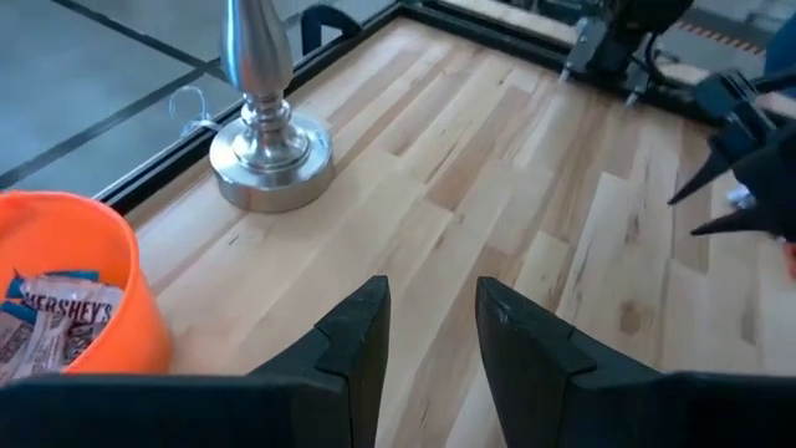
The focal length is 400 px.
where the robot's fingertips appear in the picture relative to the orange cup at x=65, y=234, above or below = below
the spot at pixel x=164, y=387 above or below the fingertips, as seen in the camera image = below
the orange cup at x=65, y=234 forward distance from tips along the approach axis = 6 in
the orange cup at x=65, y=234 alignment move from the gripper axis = 10 in left and 2 in down
